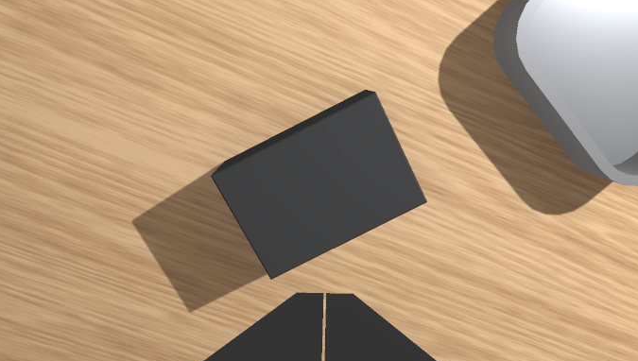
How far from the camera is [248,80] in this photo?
252mm

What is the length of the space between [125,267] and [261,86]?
12.8cm

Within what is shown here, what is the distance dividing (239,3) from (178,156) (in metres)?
0.087

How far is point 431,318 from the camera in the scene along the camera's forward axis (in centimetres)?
28.5

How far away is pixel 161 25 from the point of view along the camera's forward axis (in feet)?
0.802

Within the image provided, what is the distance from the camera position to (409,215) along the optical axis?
0.887 ft

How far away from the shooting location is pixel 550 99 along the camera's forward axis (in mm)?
230

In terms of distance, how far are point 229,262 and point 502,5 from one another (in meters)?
0.205

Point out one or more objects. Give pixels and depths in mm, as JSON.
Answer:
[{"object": "tray", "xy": [627, 57], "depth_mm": 251}, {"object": "box", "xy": [319, 183], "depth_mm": 224}]

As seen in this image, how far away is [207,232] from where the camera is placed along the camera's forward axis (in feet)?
0.883

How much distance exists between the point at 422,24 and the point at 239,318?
196 mm

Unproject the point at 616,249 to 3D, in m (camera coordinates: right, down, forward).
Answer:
(0.179, 0.041, 0.279)

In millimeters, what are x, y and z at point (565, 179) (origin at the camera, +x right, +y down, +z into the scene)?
(143, -1, 268)

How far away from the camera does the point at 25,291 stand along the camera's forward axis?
27.4cm

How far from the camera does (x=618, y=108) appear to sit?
0.257 m
